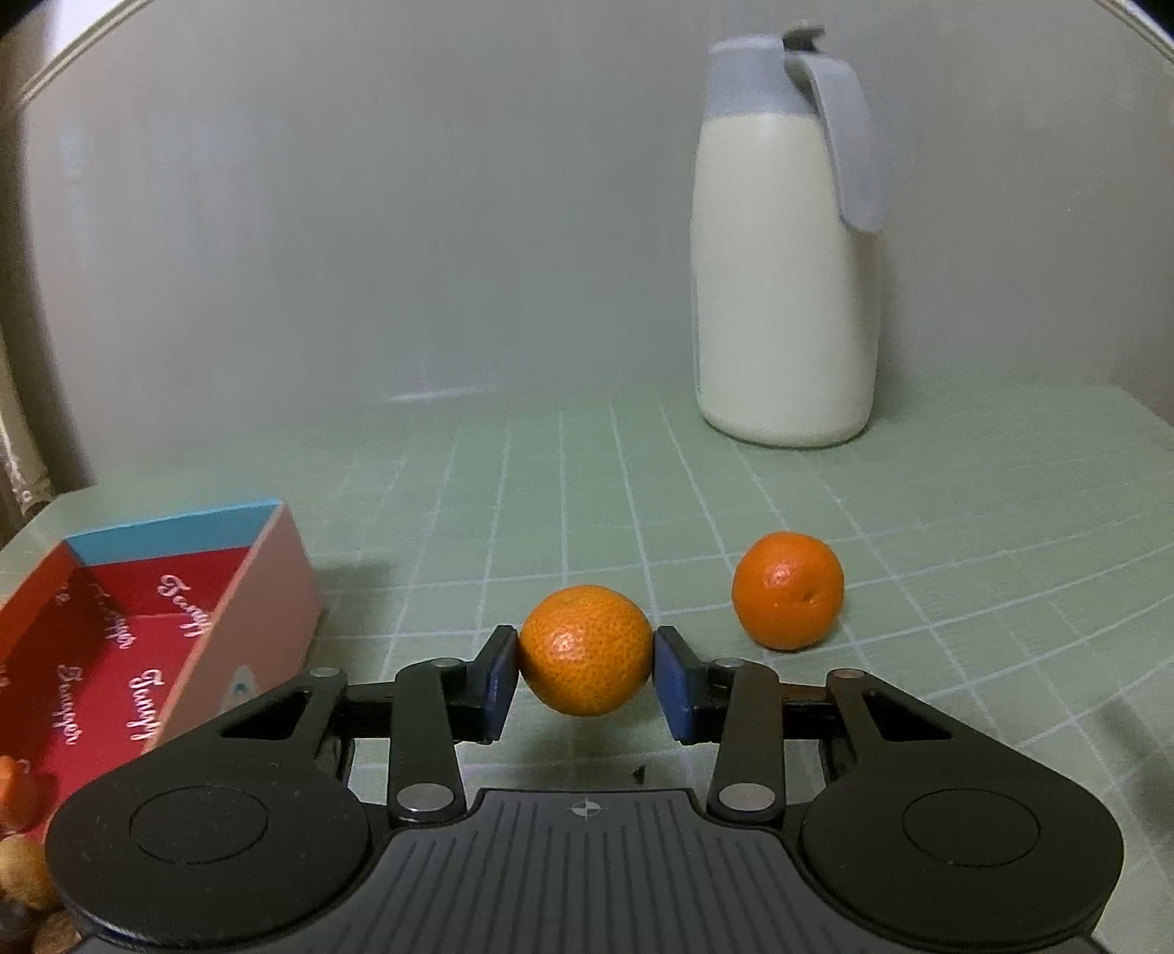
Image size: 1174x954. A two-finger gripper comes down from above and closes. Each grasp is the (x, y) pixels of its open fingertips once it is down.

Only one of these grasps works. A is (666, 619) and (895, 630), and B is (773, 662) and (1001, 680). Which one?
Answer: A

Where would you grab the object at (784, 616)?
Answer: [[718, 602], [845, 649]]

